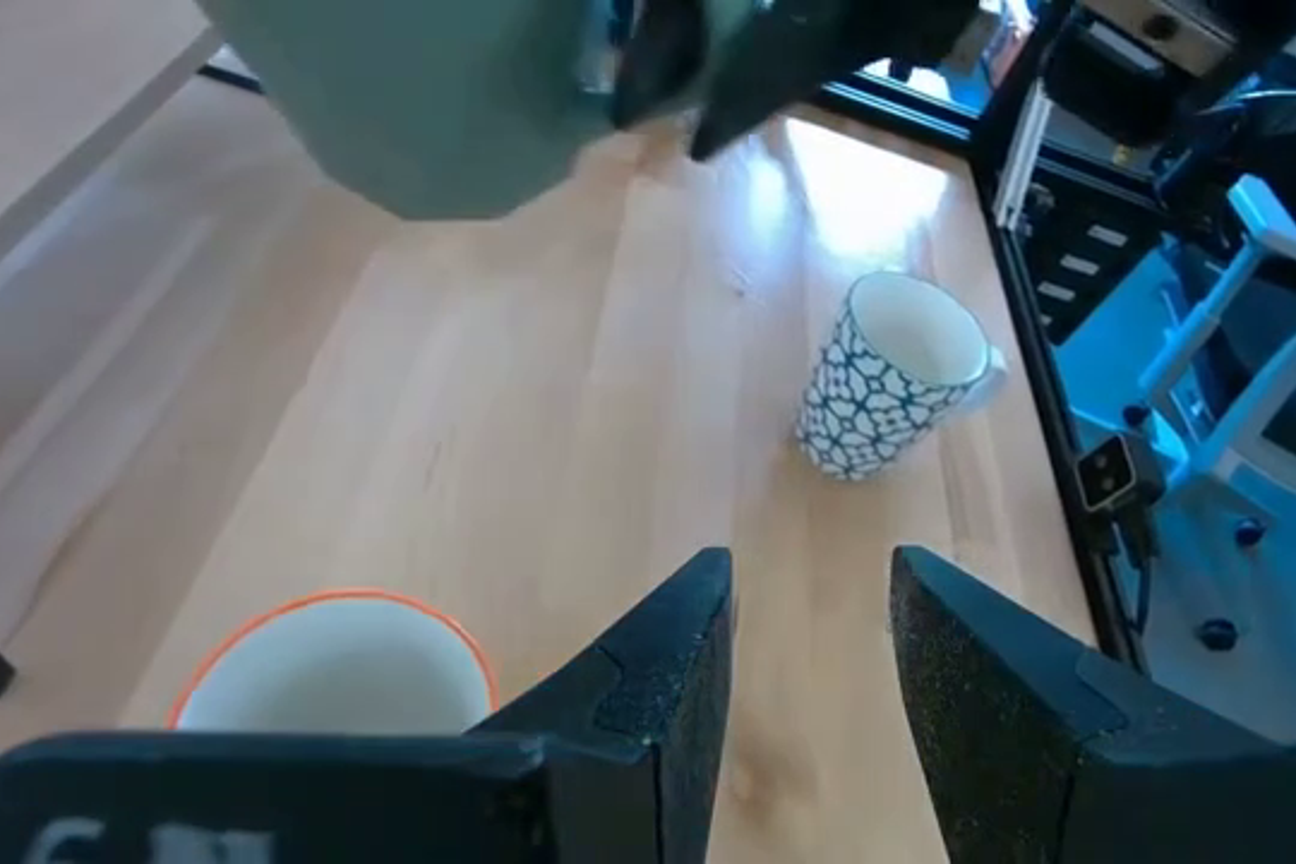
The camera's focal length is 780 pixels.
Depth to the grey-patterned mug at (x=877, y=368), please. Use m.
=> 0.402 m
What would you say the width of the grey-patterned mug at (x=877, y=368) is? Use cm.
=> 11.6 cm
